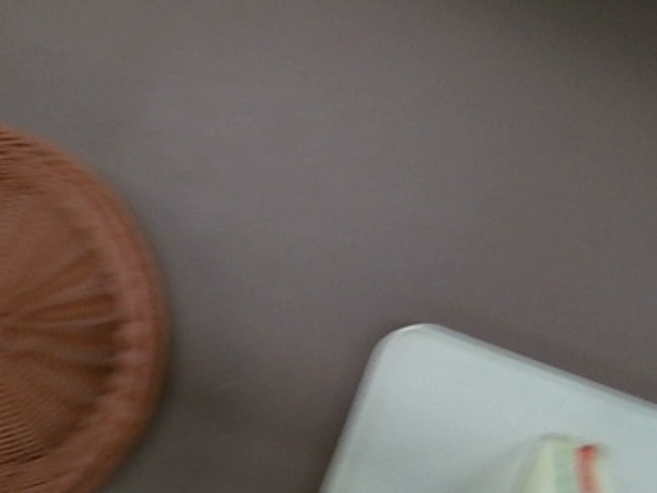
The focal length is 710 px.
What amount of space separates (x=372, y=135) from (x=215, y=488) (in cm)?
29.6

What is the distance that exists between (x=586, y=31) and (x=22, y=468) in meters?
0.54

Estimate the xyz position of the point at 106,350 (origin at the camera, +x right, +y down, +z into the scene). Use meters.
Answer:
(-0.164, 0.077, 0.505)

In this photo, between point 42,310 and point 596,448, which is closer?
point 42,310

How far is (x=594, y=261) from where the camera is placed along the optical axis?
563mm

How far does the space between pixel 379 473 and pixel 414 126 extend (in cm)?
26.8

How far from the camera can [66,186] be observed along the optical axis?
1.570 ft

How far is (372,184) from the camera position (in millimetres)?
548

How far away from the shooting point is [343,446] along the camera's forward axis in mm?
538

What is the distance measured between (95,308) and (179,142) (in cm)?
14.0

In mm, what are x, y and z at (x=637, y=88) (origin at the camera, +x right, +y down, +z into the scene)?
(234, -120, 570)

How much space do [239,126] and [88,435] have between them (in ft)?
0.84

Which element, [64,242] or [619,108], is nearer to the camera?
[64,242]

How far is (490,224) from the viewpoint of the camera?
55.6 cm

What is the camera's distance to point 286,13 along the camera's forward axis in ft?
1.79

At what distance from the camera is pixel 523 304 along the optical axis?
1.827 ft

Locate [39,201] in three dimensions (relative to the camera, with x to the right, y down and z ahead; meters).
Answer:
(-0.215, -0.034, 0.508)

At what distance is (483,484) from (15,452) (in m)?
0.36

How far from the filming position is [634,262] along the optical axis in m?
0.57

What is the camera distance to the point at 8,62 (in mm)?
523
